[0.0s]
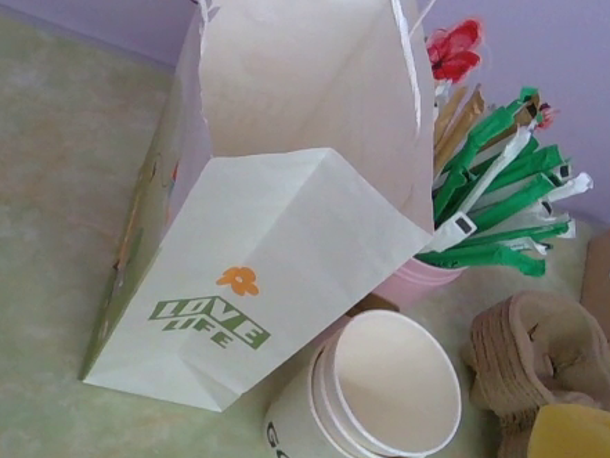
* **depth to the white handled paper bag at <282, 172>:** 218 mm
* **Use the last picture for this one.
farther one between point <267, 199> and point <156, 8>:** Point <156, 8>
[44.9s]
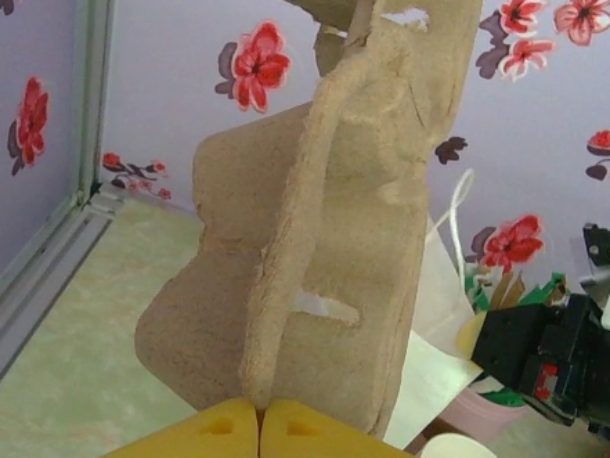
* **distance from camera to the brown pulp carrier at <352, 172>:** 137 mm
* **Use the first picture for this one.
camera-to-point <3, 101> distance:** 471 mm
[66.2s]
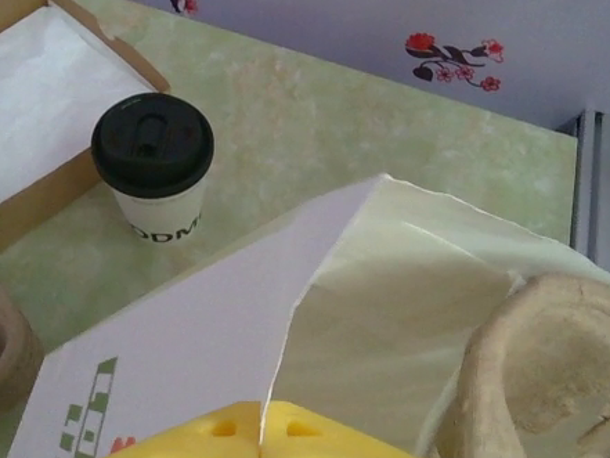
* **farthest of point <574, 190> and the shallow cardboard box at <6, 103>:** Point <574, 190>
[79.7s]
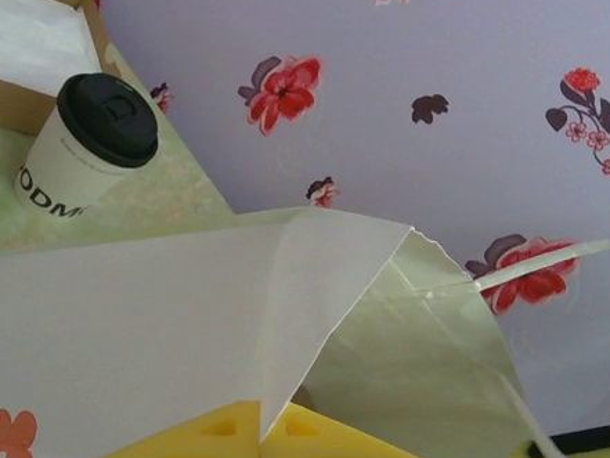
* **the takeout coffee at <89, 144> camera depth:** 391 mm
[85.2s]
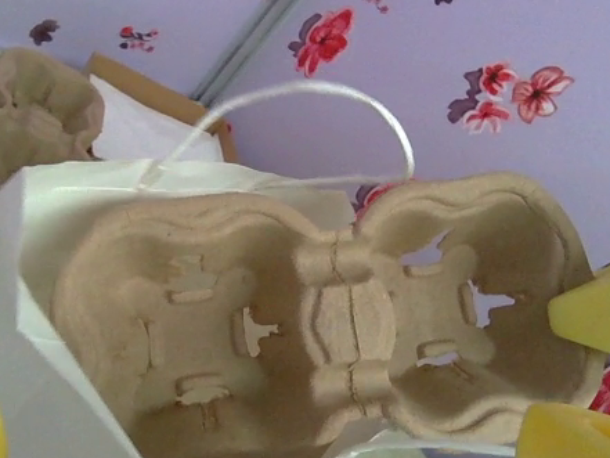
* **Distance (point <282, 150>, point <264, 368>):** 684 mm
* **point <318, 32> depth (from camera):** 842 mm
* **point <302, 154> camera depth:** 861 mm
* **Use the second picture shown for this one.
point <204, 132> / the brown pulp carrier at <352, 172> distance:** 628 mm
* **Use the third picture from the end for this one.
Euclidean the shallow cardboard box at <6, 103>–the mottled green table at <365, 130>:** 354 mm
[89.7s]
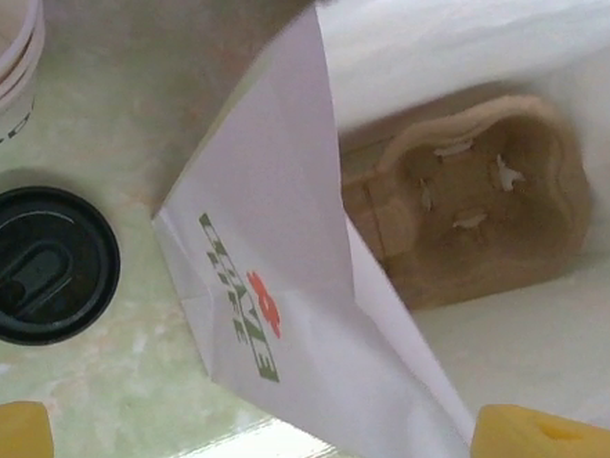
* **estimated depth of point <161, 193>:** 340 mm
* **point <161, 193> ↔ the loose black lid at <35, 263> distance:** 91 mm
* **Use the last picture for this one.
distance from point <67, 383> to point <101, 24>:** 223 mm
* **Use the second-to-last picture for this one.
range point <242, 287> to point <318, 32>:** 704 mm
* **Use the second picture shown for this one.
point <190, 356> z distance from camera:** 114 mm
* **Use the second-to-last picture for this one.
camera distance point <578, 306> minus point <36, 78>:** -291 mm
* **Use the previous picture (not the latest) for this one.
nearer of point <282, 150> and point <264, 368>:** Point <264, 368>
